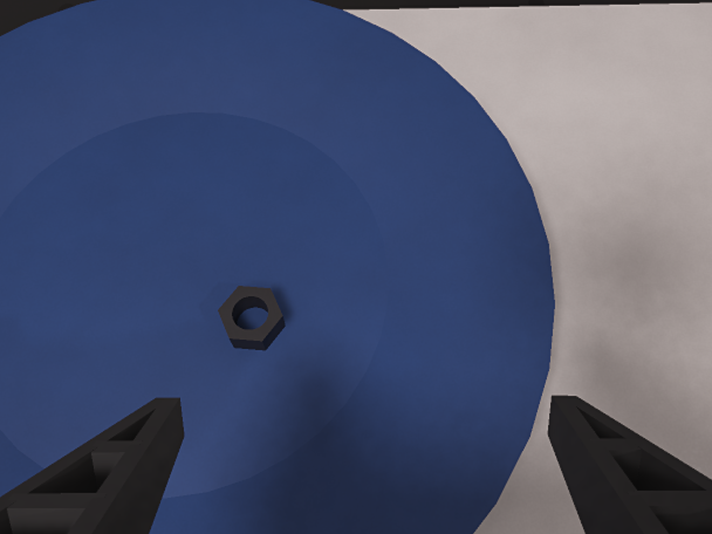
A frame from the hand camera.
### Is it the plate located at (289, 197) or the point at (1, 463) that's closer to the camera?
point at (1, 463)

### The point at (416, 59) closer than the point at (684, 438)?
no

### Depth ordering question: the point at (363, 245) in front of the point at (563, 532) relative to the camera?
no

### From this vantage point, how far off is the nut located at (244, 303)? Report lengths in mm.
228

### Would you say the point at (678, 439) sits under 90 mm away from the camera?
no

